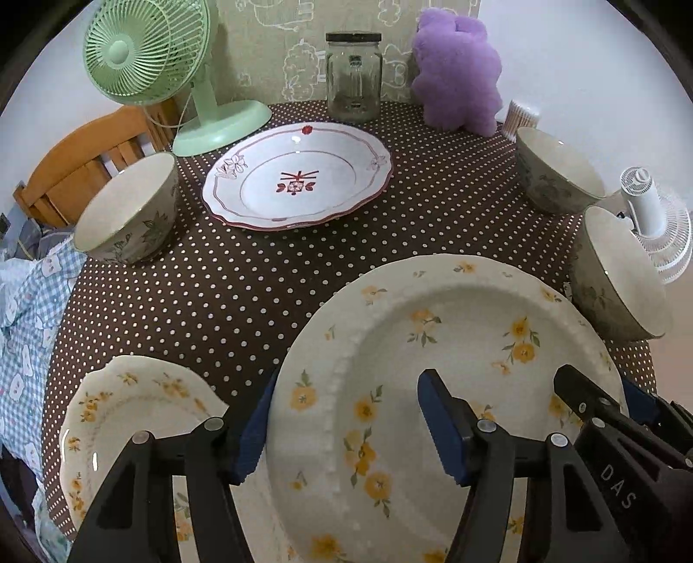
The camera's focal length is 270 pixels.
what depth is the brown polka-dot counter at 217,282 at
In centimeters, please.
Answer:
19.1
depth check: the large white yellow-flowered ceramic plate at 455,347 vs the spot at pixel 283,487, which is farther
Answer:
large white yellow-flowered ceramic plate at 455,347
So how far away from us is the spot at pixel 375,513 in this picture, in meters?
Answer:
0.086
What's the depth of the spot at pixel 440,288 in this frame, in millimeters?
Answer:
138
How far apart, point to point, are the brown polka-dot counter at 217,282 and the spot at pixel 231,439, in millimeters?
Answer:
151
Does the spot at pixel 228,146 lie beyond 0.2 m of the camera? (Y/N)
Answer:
Y.
